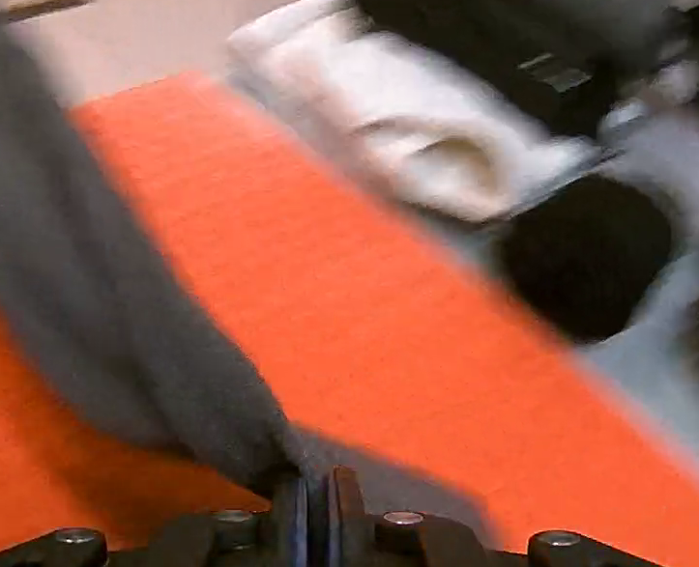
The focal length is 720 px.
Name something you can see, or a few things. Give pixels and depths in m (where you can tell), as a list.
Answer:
- garment (64, 201)
- orange mat (334, 261): 0.444 m

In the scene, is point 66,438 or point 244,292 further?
point 244,292

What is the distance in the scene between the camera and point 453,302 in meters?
0.448

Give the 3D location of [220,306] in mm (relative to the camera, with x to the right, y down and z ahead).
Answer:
(-70, 13, 389)

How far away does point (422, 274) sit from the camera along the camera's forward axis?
0.461 m

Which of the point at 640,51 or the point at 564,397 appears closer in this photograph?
the point at 564,397

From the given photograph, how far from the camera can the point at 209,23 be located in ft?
7.917

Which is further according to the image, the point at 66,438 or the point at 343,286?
the point at 343,286

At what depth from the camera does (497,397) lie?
401 mm

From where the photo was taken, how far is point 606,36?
1.563ft

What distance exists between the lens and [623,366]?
0.456m

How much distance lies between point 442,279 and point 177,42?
205.4 centimetres

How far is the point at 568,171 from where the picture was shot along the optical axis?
0.515 m

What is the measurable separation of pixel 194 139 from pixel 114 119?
61mm

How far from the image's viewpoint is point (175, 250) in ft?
1.347

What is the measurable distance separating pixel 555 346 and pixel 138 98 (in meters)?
0.348

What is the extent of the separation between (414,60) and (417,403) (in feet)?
0.955

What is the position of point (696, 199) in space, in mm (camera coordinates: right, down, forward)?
(279, -69, 527)
